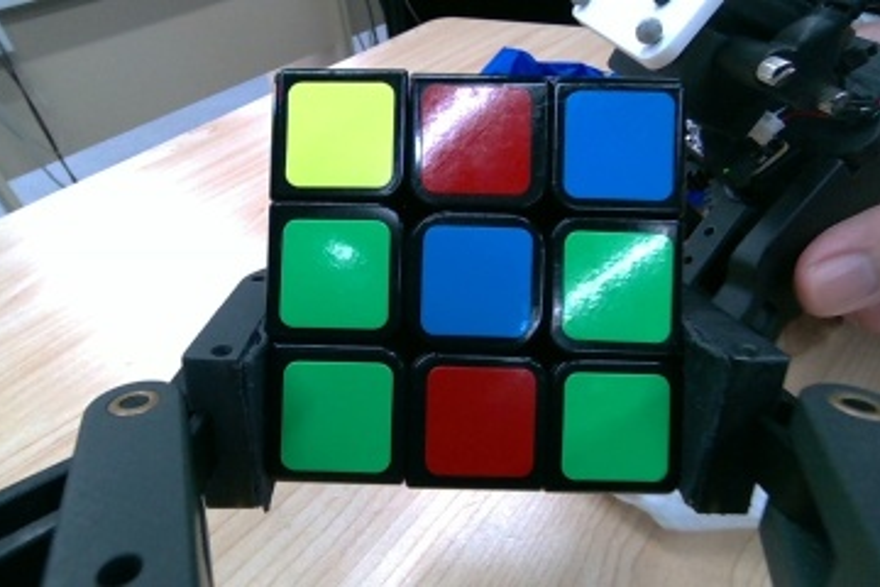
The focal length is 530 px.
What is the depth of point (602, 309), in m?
0.079
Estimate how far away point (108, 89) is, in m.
1.396
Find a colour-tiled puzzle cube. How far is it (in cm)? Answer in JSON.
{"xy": [475, 255], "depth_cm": 7.9}
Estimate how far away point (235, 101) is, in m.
1.694
